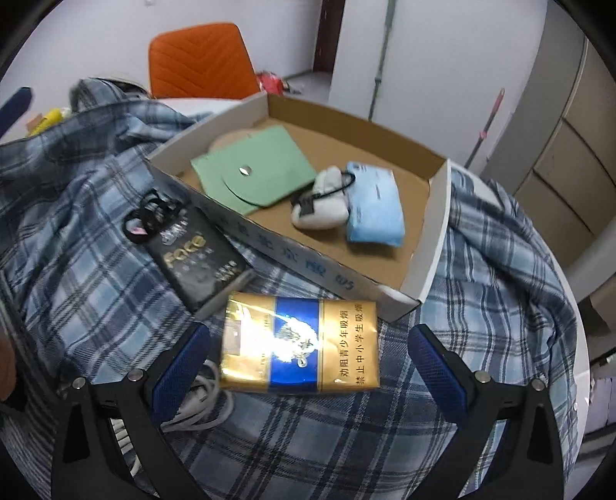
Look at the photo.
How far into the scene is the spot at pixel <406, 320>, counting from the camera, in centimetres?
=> 15.4 centimetres
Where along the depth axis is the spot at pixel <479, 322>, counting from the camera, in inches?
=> 6.0 inches
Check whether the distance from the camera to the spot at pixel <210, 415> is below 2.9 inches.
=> no
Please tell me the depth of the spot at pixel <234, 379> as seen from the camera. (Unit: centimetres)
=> 10.8 centimetres
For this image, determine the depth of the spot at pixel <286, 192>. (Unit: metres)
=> 0.192 metres
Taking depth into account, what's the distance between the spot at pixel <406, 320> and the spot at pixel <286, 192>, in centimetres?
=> 13.7 centimetres
